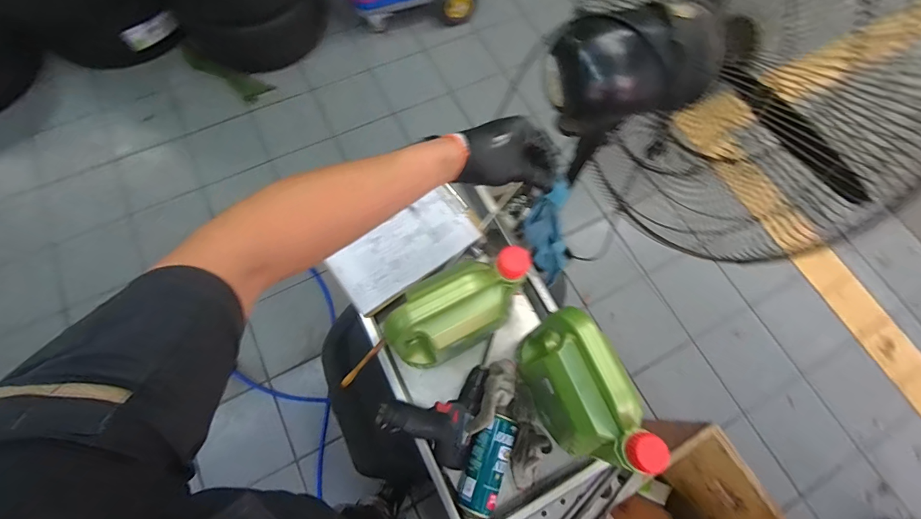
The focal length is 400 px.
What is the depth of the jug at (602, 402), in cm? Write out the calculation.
Opposite edges: (559, 309), (653, 476)
Real size ≈ 29.3 cm
Size in the image = sqrt((653 - 559)^2 + (476 - 309)^2) = 192 px
Depth = focal length * real size / size in the image = 400 * 29.3 / 192 = 61.0 cm
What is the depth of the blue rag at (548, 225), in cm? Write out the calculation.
Opposite edges: (556, 179), (553, 284)
Real size ≈ 15.7 cm
Size in the image = sqrt((556 - 553)^2 + (284 - 179)^2) = 105 px
Depth = focal length * real size / size in the image = 400 * 15.7 / 105 = 59.8 cm
